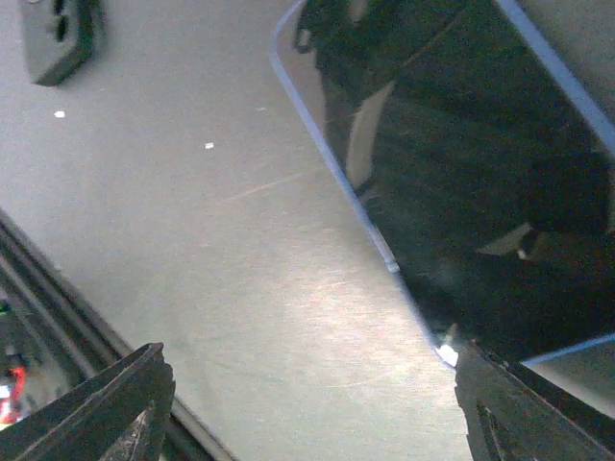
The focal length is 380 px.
- The phone at pixel (461, 182), left or right of the fingertips, and how much?
(A) right: 48 mm
(B) left: 48 mm
- A
- Should the jaws be shifted right to match up with the small black block at pixel (56, 38)?
(A) Yes
(B) No
- B
- Would the gripper still be short of the small black block at pixel (56, 38) after advancing 80 mm in the direction it points?
(A) No
(B) Yes
- B
- How far in the gripper's pointing direction does the phone at pixel (461, 182) lie beyond the fingertips?
(A) 46 mm
(B) 22 mm
- A
